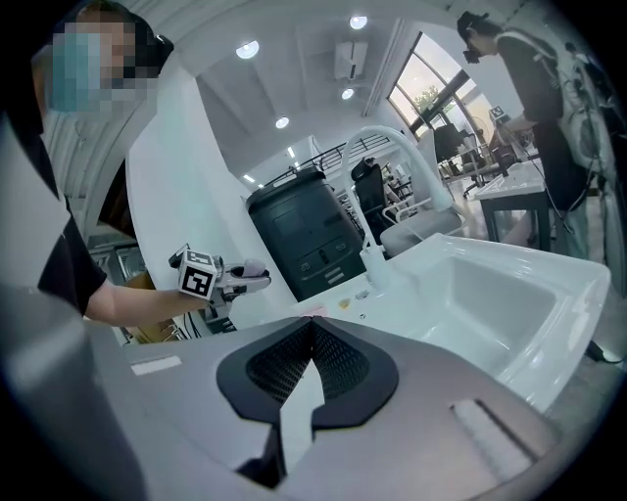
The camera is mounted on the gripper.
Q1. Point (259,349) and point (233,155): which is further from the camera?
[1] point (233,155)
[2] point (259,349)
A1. [1]

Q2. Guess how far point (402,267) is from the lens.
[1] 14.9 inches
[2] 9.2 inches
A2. [1]

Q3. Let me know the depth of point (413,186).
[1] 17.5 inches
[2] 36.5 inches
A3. [2]

